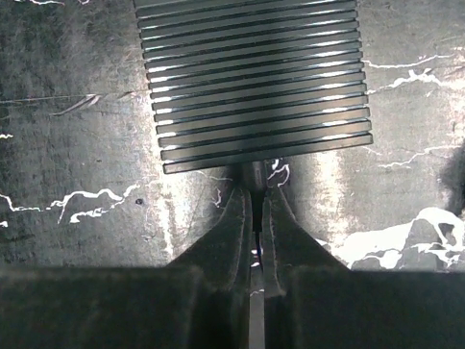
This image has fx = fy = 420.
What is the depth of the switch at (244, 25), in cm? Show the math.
True span ≈ 6.0 cm
Endpoints: (142, 40), (355, 9)
Apparent span = √((355 - 142)² + (40 - 9)²) = 215 px
Distance = focal length · true span / apparent span = 420 · 6.0 / 215 = 11.7 cm
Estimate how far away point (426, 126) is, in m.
0.155
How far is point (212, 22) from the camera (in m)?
0.115
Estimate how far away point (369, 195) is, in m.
0.159
